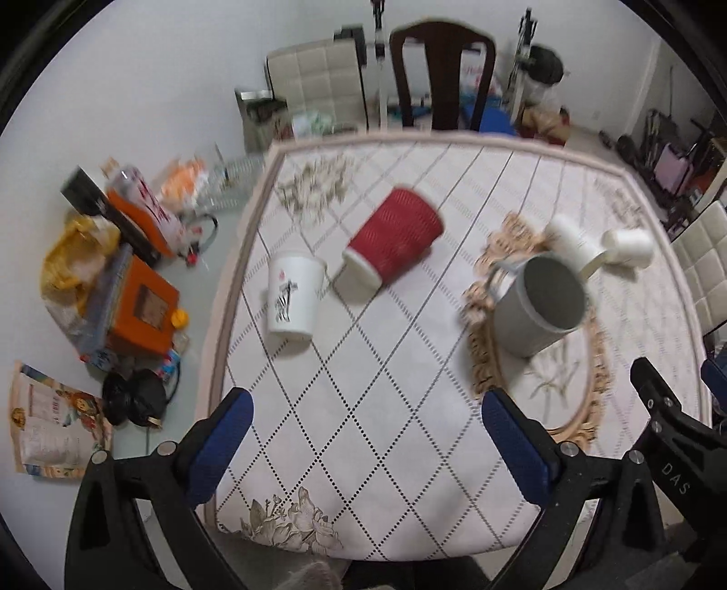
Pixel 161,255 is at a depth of 43 centimetres.
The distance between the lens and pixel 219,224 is 45 centimetres.
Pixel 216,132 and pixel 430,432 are 95 centimetres apart.
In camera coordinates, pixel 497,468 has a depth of 25 centimetres.
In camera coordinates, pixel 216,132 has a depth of 65 centimetres.
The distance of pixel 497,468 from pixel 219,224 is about 56 centimetres.
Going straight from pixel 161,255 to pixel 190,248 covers 9 centimetres.
